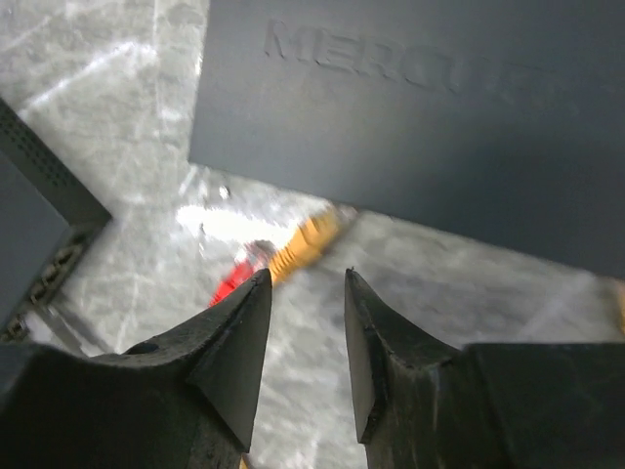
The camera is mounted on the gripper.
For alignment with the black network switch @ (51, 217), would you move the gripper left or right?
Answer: Compared with the jaws, the black network switch @ (51, 217) is off to the left.
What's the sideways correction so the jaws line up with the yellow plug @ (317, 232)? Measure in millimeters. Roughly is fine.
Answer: The lateral shift required before the jaws line up with the yellow plug @ (317, 232) is 4 mm to the right.
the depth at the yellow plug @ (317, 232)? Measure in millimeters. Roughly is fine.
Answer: The distance between the lens and the yellow plug @ (317, 232) is 161 mm.
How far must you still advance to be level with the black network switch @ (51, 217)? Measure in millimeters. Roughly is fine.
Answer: Measured along the approach axis, the fingertips are short of the black network switch @ (51, 217) by 33 mm.
